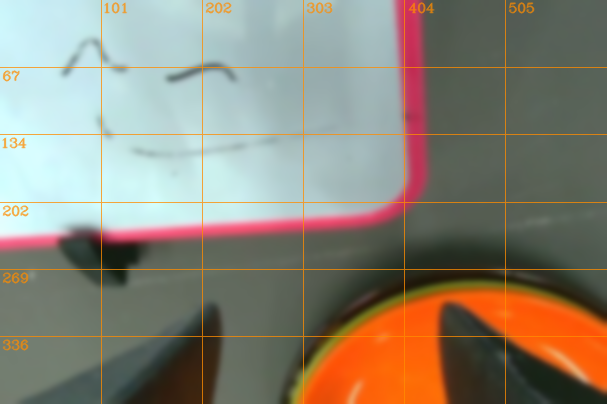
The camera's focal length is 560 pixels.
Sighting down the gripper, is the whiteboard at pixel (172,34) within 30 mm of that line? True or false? false
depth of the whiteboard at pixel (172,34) 136 mm
